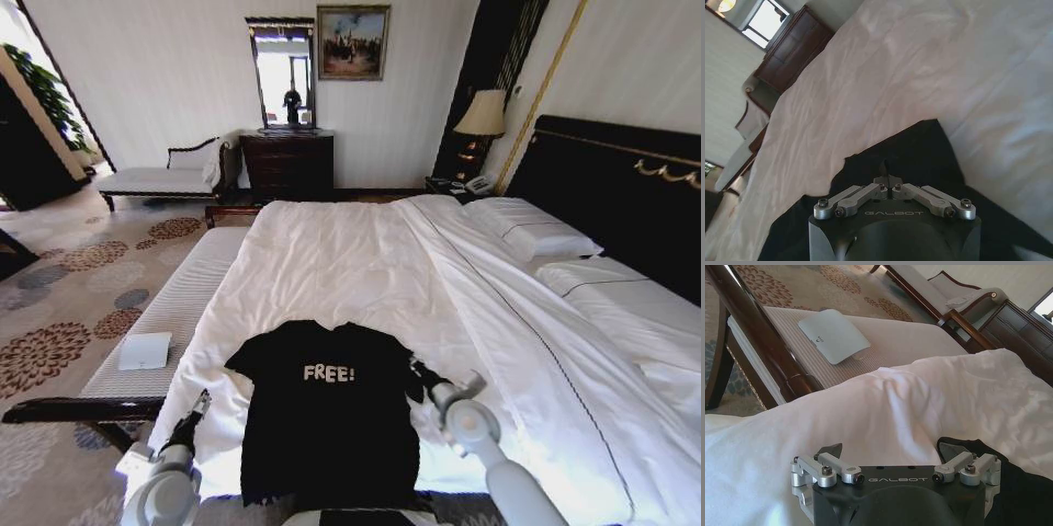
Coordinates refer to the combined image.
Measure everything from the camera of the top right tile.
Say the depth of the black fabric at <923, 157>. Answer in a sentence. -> The camera sees the black fabric at <923, 157> at a depth of 1 foot.
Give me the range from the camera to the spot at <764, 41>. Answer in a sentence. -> The camera sees the spot at <764, 41> at a depth of 10 feet.
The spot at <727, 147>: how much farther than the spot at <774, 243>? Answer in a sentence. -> The front-to-back separation from the spot at <774, 243> back to the spot at <727, 147> is 10 feet.
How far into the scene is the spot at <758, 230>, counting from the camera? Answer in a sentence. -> The distance from the camera to the spot at <758, 230> is 2 feet.
